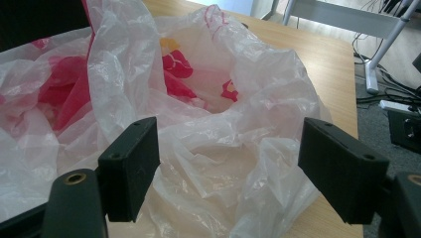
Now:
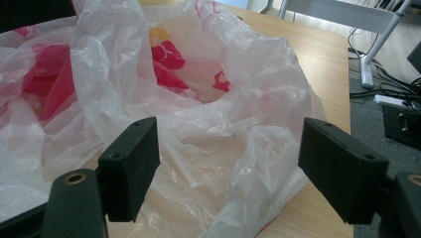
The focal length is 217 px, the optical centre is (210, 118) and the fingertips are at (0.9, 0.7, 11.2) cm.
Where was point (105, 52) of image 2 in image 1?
[120, 66]
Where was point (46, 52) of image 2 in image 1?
[61, 63]
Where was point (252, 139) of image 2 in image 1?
[263, 151]
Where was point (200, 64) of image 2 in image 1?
[208, 73]
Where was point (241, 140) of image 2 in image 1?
[251, 151]
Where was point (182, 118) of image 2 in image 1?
[192, 128]
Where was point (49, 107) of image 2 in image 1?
[63, 117]
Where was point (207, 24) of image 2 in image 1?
[216, 35]
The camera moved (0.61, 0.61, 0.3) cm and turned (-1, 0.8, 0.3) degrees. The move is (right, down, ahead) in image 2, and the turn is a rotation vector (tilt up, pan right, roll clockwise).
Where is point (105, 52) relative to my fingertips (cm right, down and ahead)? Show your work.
Match in image 1: (120, 66)
Lens distortion: small
With the camera's turn undone = (120, 66) rotated by (1, -0.8, -0.3) degrees = (116, 62)
Parallax in x = 116 - 105 = 11 px
Pixels from centre = 116 - 210 = -94 px
Depth = (focal length · move right - pixels from centre · move ahead) / parallax = (217 · 0.61 - (-94) · 0.3) / 11 = (132.37 - (-28.2)) / 11 = 160.57 / 11 = 14.6 cm
Right of the camera = (x - centre x) · depth / focal length = (105 - 210) · 14.6 / 217 = -7.1 cm
Down from the camera = (y - centre y) · depth / focal length = (52 - 118) · 14.6 / 217 = -4.4 cm
Offset = (right, down, depth) - fingertips = (-7.1, -4.4, 14.6) - (0.9, 0.7, 11.2) = (-8.0, -5.1, 3.4) cm
Between the fingers? no
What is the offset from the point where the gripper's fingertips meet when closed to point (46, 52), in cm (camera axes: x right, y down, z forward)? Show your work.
Match in image 1: (61, 63)
Lens distortion: small
With the camera's turn undone = (61, 63) rotated by (1, -0.8, -0.3) degrees = (55, 59)
Parallax in x = 55 - 46 = 9 px, too small to triangulate
Depth by eye ≈ 17.9 cm
Right of the camera ≈ -13.7 cm
Down from the camera ≈ -5.6 cm
Offset = (right, down, depth) - fingertips = (-13.7, -5.6, 17.9) - (0.9, 0.7, 11.2) = (-14.6, -6.3, 6.7) cm
Between the fingers? no
